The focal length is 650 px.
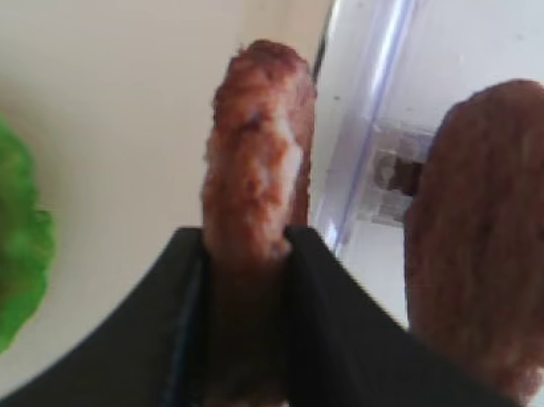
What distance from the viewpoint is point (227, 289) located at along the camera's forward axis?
108 millimetres

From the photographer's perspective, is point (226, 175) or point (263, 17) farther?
point (263, 17)

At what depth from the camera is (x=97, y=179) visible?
0.753 ft

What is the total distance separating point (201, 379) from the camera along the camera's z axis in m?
0.108

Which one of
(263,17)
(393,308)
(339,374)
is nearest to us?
(339,374)

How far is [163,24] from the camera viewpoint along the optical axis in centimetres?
21.0

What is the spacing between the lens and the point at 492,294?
163 millimetres

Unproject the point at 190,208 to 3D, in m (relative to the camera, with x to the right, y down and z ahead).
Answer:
(-0.030, 0.002, 0.235)

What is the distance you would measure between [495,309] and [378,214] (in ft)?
0.277

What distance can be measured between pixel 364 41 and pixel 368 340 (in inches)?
6.03

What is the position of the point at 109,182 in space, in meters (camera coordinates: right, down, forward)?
(-0.058, -0.008, 0.230)

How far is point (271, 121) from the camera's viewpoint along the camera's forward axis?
10.5cm

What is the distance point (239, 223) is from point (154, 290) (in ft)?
0.057

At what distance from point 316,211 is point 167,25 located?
8.5cm

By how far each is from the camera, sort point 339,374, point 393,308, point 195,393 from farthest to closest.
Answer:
point 393,308 → point 195,393 → point 339,374

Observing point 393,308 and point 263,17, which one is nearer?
point 263,17

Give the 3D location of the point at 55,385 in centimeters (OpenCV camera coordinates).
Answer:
(-2.3, 1.9, 7.1)

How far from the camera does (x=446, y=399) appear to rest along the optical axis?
6.9 cm

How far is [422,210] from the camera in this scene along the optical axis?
0.708 ft

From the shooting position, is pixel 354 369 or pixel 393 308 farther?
pixel 393 308

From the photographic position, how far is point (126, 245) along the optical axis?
23.9cm

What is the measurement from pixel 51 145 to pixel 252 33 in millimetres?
81

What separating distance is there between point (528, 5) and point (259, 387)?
16.4 centimetres
